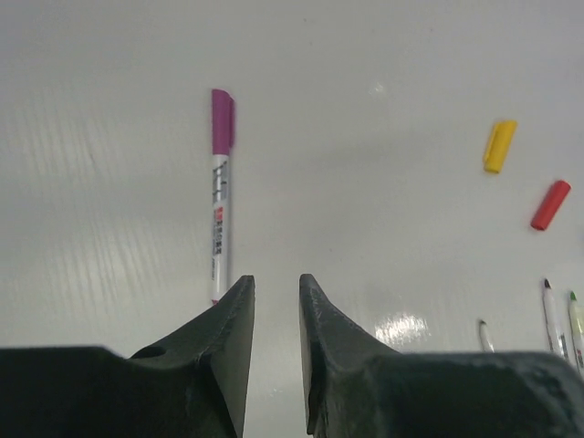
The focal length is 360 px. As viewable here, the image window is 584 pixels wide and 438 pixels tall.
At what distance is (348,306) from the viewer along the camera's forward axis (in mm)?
249

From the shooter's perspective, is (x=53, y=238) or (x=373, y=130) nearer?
(x=53, y=238)

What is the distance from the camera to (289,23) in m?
0.243

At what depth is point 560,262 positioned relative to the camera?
284mm

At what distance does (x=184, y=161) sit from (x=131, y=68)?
6.7 centimetres

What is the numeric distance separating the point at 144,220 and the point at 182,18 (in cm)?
13.4

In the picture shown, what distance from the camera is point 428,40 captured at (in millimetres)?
263

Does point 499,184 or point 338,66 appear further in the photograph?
point 499,184

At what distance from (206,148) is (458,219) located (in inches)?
7.46

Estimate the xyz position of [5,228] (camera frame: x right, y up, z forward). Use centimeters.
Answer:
(-17.3, -0.4, 20.8)

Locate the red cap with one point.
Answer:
(550, 204)

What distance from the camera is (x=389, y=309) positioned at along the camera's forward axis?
255 millimetres

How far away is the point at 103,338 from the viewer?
21.8 cm

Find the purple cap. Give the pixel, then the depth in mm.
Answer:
(222, 123), 226 mm

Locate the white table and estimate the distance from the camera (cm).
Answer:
(365, 55), 25.3 cm

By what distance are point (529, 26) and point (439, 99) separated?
0.338 ft

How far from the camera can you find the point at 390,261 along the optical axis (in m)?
0.255

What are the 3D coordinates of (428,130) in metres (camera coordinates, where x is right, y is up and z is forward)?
(0.098, 0.068, 0.262)

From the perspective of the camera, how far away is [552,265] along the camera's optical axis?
28.2 cm

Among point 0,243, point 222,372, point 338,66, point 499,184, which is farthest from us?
point 499,184

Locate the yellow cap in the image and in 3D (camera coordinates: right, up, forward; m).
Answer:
[499,146], at (0.153, 0.057, 0.265)
